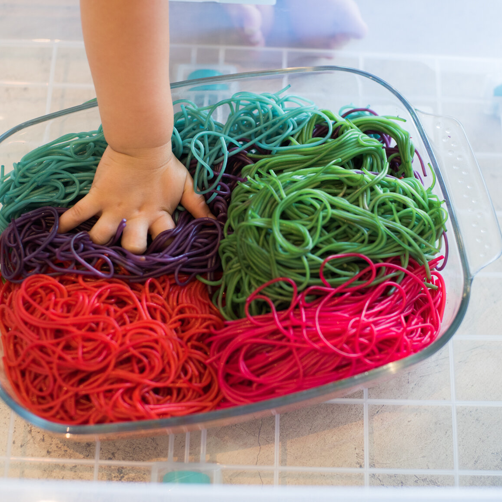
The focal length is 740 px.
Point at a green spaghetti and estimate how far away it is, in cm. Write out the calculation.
Location: (320, 230)
Endpoints: (221, 252), (440, 203)
Size in pixels = √((440 − 221)² + (252 − 203)²) = 224 px
Actual size ≈ 14.6 cm
Depth = focal length × actual size ÷ size in pixels = 740 × 14.6 ÷ 224 = 48.2 cm
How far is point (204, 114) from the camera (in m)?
0.534
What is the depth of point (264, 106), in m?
0.535
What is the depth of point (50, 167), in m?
0.520
